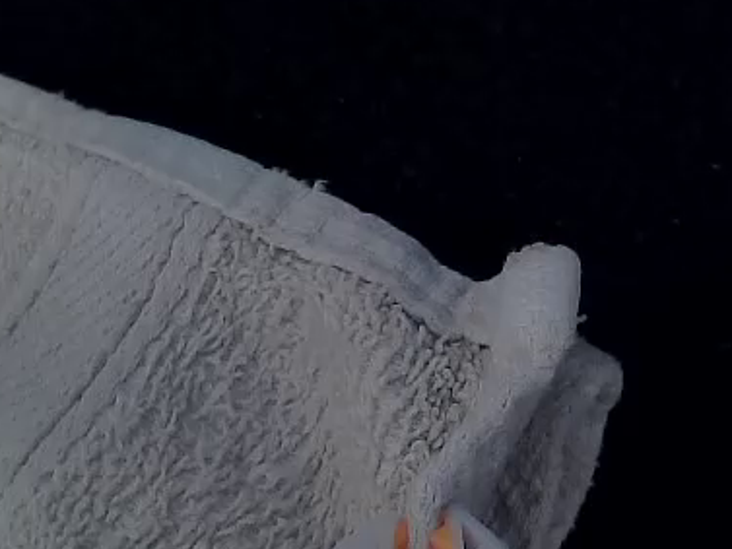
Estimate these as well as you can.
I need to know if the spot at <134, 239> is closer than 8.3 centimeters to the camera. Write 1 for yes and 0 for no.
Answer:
0
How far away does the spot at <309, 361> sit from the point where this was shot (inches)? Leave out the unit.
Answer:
5.5
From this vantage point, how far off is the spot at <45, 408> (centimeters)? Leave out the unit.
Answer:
15.1
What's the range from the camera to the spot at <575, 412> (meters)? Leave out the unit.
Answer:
0.131
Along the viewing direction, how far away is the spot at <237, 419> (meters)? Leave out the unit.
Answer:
0.141
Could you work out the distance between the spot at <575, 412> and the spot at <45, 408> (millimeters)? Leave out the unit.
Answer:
76
